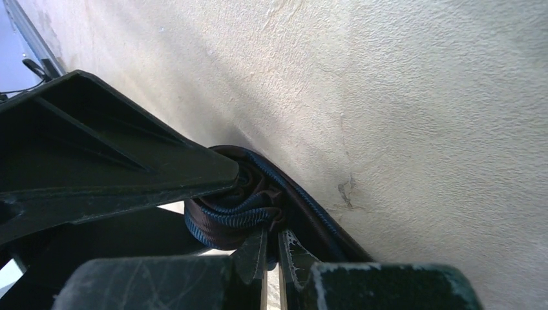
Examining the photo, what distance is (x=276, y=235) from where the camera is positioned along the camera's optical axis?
11.9 centimetres

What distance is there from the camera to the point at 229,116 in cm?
16.4

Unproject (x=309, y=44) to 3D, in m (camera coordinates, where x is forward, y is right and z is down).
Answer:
(0.107, 0.012, -0.044)

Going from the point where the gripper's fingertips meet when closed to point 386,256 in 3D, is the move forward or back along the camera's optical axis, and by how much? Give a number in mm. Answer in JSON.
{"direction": "back", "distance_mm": 26}

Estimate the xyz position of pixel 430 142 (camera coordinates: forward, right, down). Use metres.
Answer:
(0.089, 0.048, -0.005)

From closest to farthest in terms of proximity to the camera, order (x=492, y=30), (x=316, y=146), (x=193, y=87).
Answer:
(x=492, y=30) < (x=316, y=146) < (x=193, y=87)

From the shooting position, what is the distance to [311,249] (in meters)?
0.138

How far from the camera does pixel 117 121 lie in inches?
4.87

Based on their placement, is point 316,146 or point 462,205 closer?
point 462,205

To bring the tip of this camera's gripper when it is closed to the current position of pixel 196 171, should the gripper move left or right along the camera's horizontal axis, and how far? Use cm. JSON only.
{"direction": "left", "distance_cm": 3.3}

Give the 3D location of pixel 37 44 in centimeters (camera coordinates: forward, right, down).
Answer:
(49.9, -43.4, -20.6)

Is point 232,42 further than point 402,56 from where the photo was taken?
Yes

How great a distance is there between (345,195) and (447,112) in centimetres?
5.5

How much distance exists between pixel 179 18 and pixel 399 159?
14.4cm

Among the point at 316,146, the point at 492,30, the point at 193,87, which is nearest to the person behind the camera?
the point at 492,30

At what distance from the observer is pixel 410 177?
0.099 meters

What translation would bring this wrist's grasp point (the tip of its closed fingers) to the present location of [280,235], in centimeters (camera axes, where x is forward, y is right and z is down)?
(-2.5, 0.3, -0.3)

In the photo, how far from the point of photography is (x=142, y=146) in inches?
4.71

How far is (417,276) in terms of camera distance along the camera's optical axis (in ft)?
0.106

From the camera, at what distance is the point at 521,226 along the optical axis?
0.080m

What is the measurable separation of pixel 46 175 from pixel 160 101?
0.139m

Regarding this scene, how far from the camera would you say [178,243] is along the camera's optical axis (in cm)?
15.5

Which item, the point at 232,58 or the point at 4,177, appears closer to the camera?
the point at 4,177

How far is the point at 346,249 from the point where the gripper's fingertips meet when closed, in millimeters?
38

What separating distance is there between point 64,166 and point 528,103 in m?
0.144

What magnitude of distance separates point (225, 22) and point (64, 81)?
0.242ft
